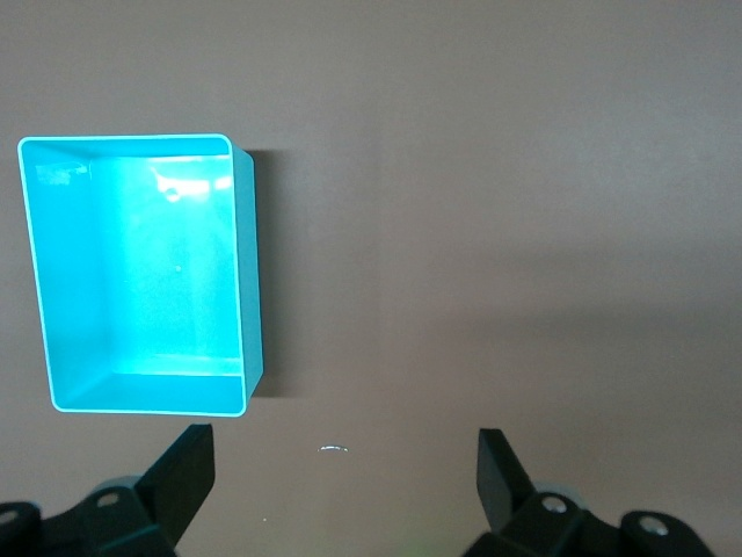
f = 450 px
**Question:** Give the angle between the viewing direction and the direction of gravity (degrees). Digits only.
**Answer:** 10

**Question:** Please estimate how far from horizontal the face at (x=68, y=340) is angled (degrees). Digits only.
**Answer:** 84

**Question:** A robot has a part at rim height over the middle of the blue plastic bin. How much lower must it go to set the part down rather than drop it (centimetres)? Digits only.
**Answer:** 10

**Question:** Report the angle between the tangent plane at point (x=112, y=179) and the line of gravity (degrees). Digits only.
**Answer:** 90

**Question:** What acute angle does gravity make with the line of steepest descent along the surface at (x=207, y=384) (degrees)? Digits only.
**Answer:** 5

